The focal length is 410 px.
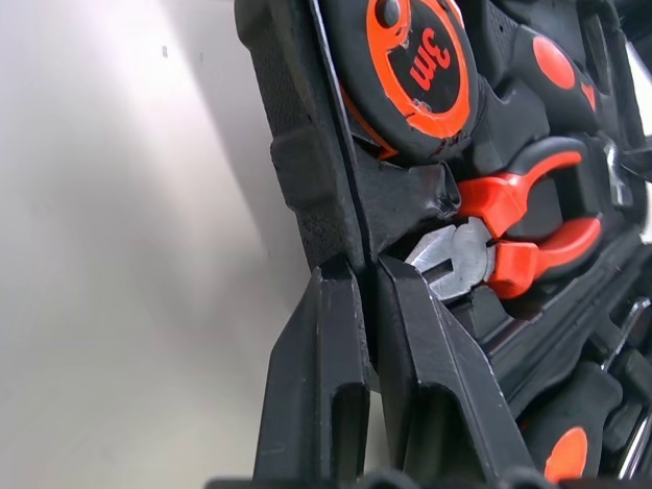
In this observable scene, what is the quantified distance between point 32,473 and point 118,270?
1.74 inches

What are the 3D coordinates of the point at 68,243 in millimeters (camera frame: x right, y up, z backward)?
(-61, 0, -97)

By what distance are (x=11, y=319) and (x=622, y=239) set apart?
21.7 centimetres

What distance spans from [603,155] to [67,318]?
20.2cm

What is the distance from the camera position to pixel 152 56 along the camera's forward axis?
0.127m

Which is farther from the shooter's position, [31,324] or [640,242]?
[640,242]

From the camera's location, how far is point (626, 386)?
163 mm

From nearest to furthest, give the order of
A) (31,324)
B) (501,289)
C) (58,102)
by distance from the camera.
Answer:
(31,324), (58,102), (501,289)

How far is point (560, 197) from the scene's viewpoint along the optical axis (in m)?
0.164

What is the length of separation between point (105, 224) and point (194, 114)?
0.149 ft

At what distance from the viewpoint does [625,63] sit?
0.671 feet

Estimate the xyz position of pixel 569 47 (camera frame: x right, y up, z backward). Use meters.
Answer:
(0.105, 0.085, -0.177)

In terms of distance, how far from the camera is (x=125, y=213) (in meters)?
0.106

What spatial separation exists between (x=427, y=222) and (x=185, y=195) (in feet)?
0.224

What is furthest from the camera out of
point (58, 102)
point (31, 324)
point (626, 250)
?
point (626, 250)

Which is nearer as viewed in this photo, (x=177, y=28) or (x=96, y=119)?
(x=96, y=119)

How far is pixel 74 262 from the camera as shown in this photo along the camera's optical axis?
9.6 cm

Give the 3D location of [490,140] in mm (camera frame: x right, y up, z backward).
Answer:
(54, 34, -135)

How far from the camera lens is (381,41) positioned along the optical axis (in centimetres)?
9.9

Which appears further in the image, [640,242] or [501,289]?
[640,242]

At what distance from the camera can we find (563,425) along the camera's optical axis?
0.135 meters

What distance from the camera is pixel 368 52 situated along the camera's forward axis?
0.096 metres

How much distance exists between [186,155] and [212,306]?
0.045 m
